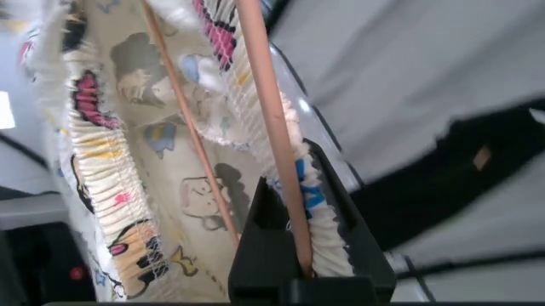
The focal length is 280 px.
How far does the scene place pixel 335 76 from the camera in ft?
4.982

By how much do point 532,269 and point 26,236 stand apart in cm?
166.8

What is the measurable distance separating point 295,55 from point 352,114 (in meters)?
0.541

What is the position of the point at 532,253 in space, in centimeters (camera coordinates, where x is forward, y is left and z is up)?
(104.6, -101.0, -38.9)

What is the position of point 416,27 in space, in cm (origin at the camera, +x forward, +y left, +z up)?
(118.3, -63.4, 54.6)

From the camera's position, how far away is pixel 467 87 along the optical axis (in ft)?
3.590

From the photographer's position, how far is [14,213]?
2.084ft

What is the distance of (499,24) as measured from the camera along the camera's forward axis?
0.971 meters

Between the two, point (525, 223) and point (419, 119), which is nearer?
point (525, 223)

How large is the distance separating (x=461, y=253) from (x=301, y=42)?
1.398 m

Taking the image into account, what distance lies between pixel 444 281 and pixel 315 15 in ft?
5.109

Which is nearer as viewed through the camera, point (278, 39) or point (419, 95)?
point (419, 95)

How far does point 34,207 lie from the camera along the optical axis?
0.665 metres

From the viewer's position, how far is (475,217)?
1.131m

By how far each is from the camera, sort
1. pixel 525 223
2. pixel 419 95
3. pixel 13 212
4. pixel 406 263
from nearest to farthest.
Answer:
pixel 13 212 < pixel 525 223 < pixel 419 95 < pixel 406 263

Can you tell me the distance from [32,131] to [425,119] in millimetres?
1560

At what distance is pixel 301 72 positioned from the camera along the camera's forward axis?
1712mm

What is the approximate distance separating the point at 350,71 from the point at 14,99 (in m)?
1.447

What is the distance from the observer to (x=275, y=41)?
5.673 ft

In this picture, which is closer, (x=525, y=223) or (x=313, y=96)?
(x=525, y=223)

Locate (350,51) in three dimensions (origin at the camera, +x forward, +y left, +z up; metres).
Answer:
(1.415, -0.411, 0.525)

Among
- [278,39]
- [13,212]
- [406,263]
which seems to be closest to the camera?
[13,212]

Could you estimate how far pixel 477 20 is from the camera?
3.340 ft
